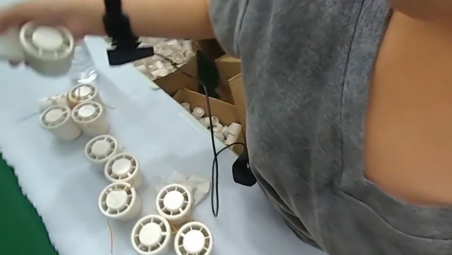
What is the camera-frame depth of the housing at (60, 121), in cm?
47.9
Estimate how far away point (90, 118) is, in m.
0.46
